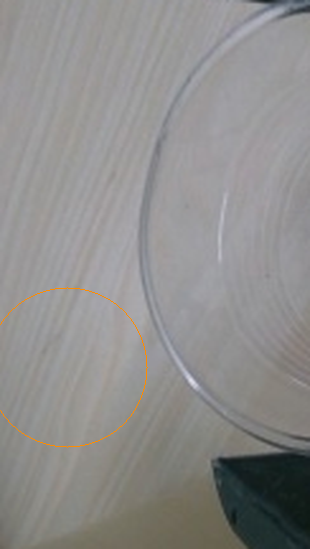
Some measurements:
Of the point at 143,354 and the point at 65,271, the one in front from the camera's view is the point at 143,354.
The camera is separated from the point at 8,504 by 12.1 in.
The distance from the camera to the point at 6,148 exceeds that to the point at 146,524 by 5.7 in.
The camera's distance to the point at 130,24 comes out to 9.6 in.
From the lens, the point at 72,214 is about 10.7 in away.
